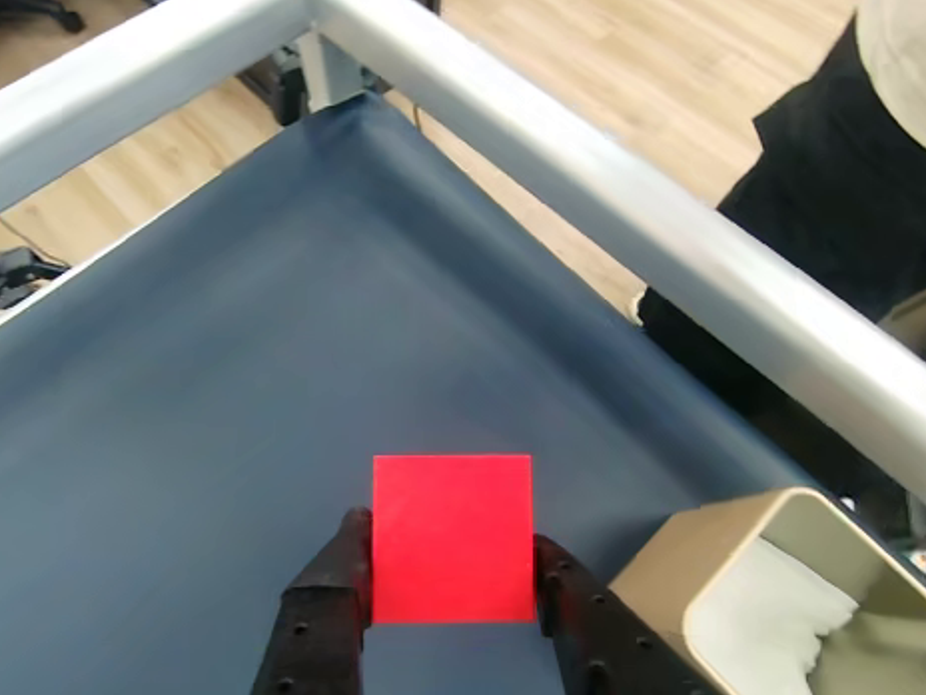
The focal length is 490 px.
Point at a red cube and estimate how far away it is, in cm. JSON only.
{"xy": [452, 538], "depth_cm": 11.9}
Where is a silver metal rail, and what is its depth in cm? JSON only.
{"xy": [605, 176], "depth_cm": 20.9}
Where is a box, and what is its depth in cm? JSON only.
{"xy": [795, 636], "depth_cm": 20.8}
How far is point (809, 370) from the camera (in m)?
0.188
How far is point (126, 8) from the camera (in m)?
1.494
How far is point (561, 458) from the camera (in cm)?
25.9
